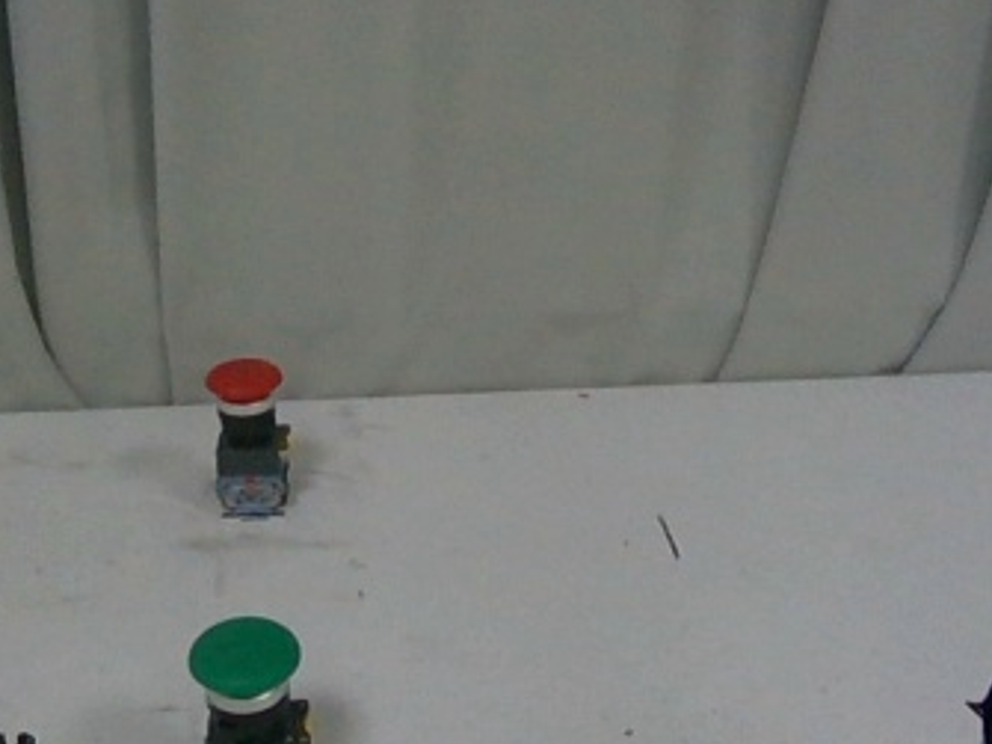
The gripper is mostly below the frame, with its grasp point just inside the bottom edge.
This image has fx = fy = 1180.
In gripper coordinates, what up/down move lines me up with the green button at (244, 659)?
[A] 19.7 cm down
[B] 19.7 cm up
[A] 19.7 cm down
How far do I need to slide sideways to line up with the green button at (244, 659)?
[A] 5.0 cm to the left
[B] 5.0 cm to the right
[A] 5.0 cm to the left
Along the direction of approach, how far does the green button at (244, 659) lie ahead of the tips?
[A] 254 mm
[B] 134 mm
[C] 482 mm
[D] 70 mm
[A] 254 mm
